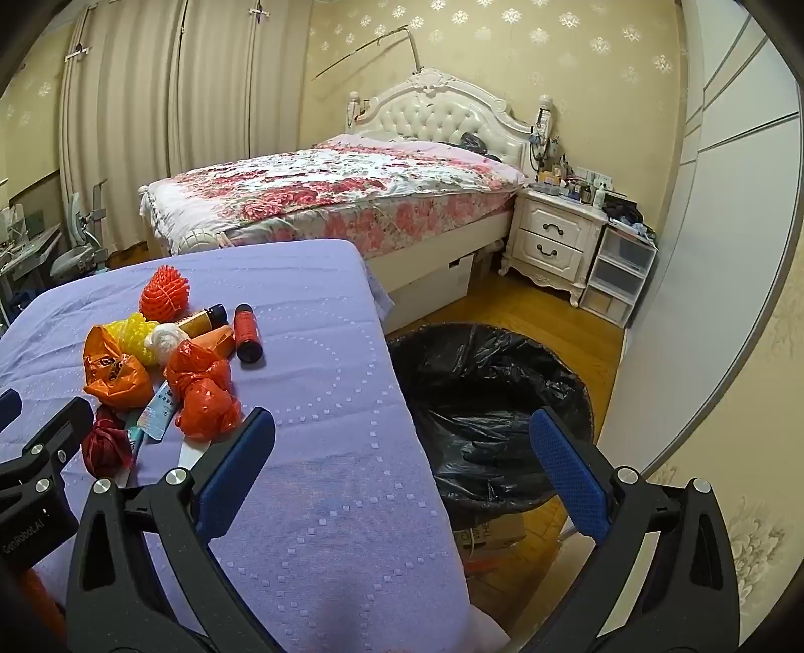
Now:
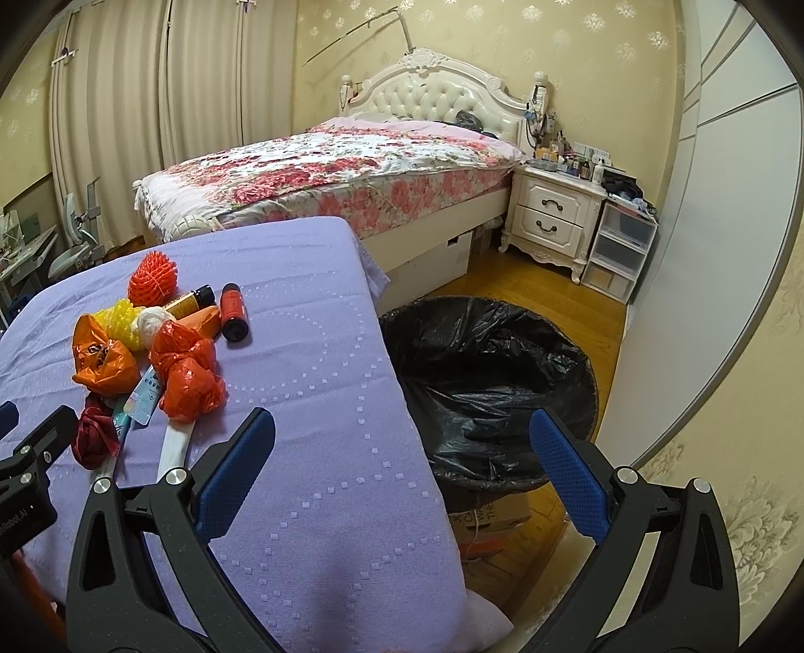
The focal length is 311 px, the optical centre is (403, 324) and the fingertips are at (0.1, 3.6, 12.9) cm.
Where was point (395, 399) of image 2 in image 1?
[405, 424]
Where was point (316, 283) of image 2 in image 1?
[328, 308]
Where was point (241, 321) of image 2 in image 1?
[256, 343]
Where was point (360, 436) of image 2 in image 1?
[373, 459]
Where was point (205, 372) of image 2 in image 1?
[222, 393]
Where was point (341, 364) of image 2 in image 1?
[354, 390]
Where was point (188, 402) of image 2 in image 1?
[207, 422]
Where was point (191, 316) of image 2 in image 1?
[205, 335]
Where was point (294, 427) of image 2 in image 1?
[311, 449]
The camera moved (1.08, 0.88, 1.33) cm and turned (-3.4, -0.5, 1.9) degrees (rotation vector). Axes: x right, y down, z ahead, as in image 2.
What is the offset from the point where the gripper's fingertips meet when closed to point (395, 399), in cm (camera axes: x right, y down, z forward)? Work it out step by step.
In image 1: (405, 424)
Lens distortion: small
With the camera's turn undone = (405, 424) rotated by (3.4, 0.5, -1.9) degrees = (411, 404)
Shift in x = 411 - 395 = 16 px
Pixels from centre = 411 - 403 = 8 px
Depth = (focal length * move right - pixels from centre * move ahead) / shift = (311 * 1.08 - 8 * 1.33) / 16 = (335.88 - 10.64) / 16 = 325.24 / 16 = 20.3 cm
Right of the camera = (x - centre x) * depth / focal length = (395 - 403) * 20.3 / 311 = -0.5 cm
Down from the camera = (y - centre y) * depth / focal length = (399 - 324) * 20.3 / 311 = 4.9 cm
From the fingertips = (right, down, depth) - fingertips = (-0.5, 4.9, 20.3) - (0.1, 3.6, 12.9) = (-0.6, 1.3, 7.4) cm
Between the fingers? no
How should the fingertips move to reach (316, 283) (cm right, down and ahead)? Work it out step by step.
In image 1: (328, 308)
Lens distortion: too large to triangulate
Depth ≈ 30.0 cm
Right of the camera ≈ -8.7 cm
Down from the camera ≈ -4.1 cm
From the fingertips = (right, down, depth) - fingertips = (-8.7, -4.1, 30.0) - (0.1, 3.6, 12.9) = (-8.8, -7.7, 17.1) cm
Between the fingers? no
